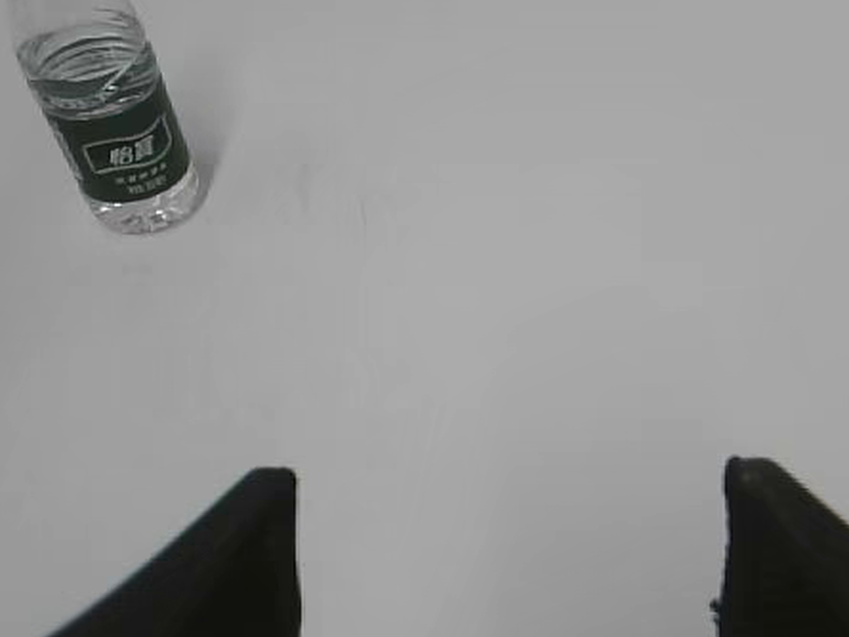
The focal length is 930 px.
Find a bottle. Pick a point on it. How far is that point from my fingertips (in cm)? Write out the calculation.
Where the fingertips would meet: pixel (514, 538), depth ≈ 12.1 cm
Bottle: pixel (111, 113), depth ≈ 43.4 cm
Forward = object depth - fingertip depth = 43.4 - 12.1 = 31.3 cm
Right of the fingertips ≈ -18.8 cm
Down from the fingertips ≈ -13.1 cm
Distance = sqrt(forward^2 + right^2 + down^2) = sqrt(31.3^2 + (-18.8)^2 + (-13.1)^2) = 38.8 cm
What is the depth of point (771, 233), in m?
0.50
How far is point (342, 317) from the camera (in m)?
0.46
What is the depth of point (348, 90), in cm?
57.9
